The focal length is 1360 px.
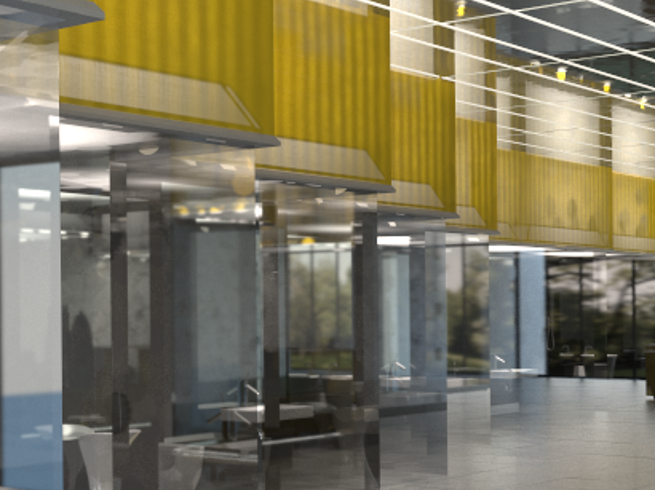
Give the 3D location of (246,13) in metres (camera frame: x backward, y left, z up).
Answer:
(-11.47, 0.67, 1.89)

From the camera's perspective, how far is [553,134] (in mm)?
28888

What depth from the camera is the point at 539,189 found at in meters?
32.4

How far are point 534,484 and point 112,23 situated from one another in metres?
12.5

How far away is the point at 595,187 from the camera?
35061 millimetres

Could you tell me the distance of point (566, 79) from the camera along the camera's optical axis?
22.0 m

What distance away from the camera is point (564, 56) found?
65.9 feet

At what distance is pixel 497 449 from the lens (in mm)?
25725

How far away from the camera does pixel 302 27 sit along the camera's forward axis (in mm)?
15203

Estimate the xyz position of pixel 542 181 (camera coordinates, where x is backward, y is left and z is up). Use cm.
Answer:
(-3254, -449, 137)

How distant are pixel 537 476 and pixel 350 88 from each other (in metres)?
8.11

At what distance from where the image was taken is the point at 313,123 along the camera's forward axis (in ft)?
50.3

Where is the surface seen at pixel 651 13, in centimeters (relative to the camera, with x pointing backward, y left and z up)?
(-1749, -356, 265)

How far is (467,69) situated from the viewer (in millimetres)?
20724
